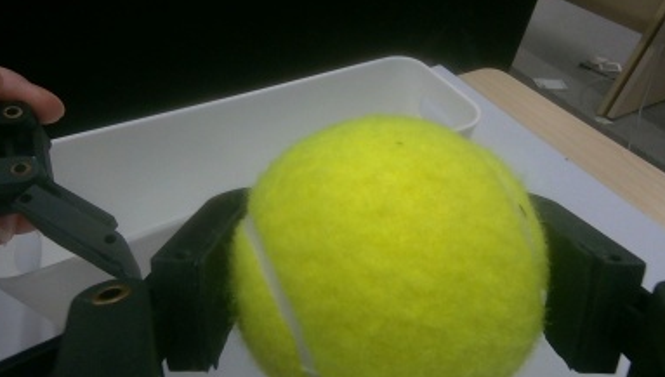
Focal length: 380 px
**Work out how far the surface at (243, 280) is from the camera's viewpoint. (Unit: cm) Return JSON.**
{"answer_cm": 7.1}

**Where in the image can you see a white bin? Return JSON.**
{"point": [235, 152]}

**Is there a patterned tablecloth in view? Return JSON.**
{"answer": false}

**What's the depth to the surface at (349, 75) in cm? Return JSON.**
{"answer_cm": 28.1}

